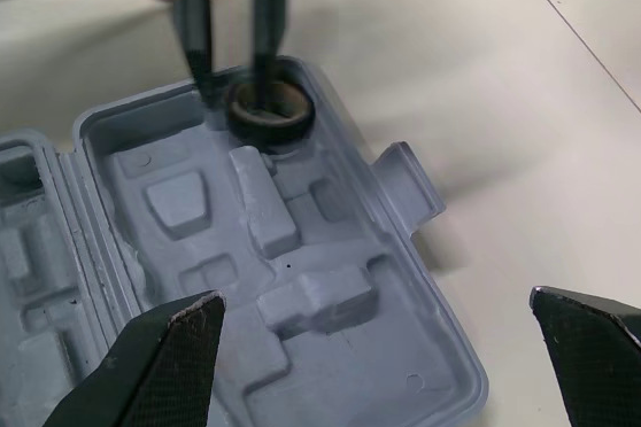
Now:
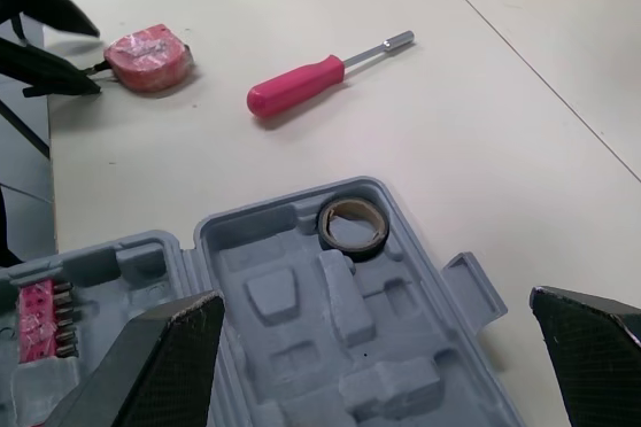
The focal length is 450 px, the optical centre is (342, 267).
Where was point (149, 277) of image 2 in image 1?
[24, 189]
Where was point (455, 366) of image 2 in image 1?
[390, 271]
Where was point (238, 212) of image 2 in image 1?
[126, 104]
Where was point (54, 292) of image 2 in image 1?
out of view
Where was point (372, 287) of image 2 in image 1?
[295, 189]
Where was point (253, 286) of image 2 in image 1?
[153, 194]
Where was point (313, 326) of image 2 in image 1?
[228, 237]
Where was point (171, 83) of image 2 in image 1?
out of view
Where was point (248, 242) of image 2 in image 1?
[146, 142]
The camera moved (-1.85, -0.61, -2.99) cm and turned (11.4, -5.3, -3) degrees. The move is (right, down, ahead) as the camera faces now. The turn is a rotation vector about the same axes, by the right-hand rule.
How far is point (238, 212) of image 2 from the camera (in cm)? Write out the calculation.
Same point in image 1: (126, 104)
Lens distortion: small
Corrected for the turn = (126, 104) rotated by (-11.4, 5.3, 3) degrees = (190, 195)
Parallax in x = 190 - 238 = -48 px
Pixels from centre = 190 - 342 = -152 px
Depth = (focal length * move right - pixels from centre * move ahead) / parallax = (450 * (-1.85) - (-152) * (-2.99)) / (-48) = (-832.5 - 454.48) / (-48) = -1286.98 / (-48) = 26.8 cm
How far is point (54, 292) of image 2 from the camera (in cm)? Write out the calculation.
Same point in image 1: out of view, so can't triangulate
Depth ≈ 24.0 cm
